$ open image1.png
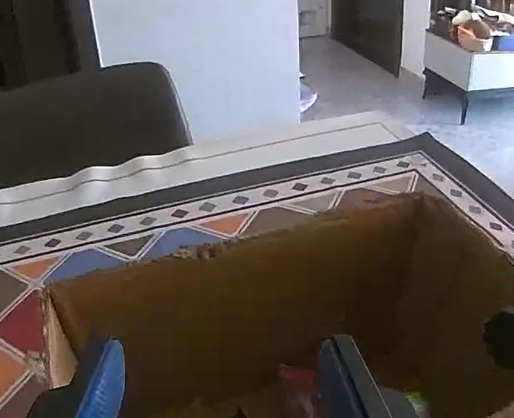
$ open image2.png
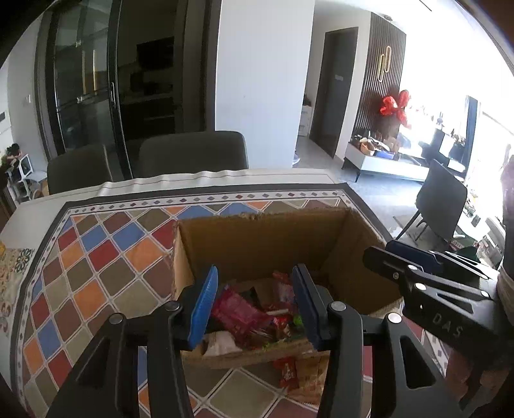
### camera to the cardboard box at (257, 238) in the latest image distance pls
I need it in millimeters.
Roughly 248mm from the viewpoint.

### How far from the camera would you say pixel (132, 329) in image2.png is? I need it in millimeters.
62mm, roughly.

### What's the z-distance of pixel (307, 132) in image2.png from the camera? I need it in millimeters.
Approximately 3358mm.

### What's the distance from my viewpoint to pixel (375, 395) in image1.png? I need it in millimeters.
About 92mm.

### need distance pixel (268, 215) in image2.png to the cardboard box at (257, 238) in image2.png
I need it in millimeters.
Estimated: 36mm.

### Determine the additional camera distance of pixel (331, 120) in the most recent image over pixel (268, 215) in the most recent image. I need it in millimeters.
2534mm behind.

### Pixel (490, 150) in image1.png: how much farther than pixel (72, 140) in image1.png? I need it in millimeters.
by 1481mm

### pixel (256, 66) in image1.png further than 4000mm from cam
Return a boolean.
false

